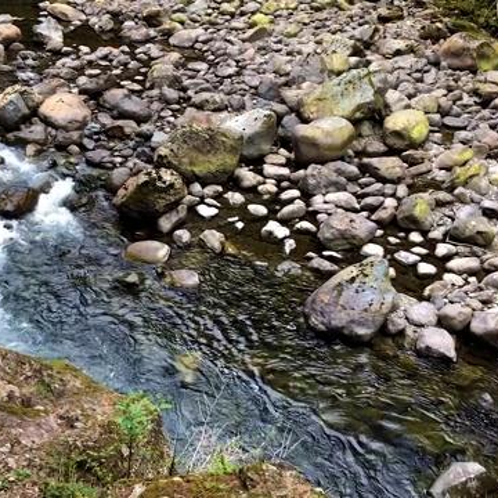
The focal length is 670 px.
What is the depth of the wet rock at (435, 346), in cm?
545.3
